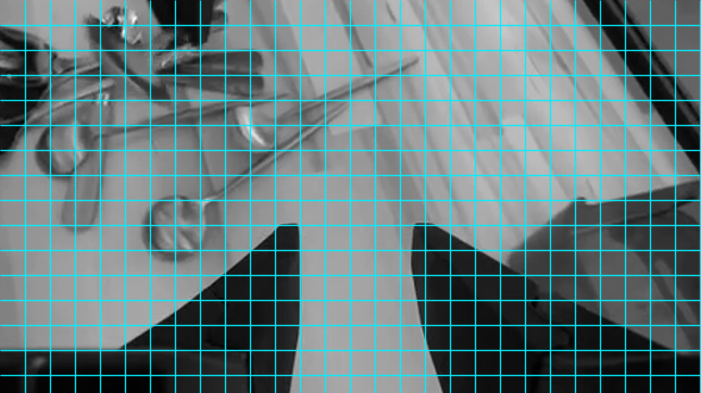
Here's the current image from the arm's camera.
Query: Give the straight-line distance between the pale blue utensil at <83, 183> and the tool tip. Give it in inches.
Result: The straight-line distance between the gripper tips and the pale blue utensil at <83, 183> is 10.5in.
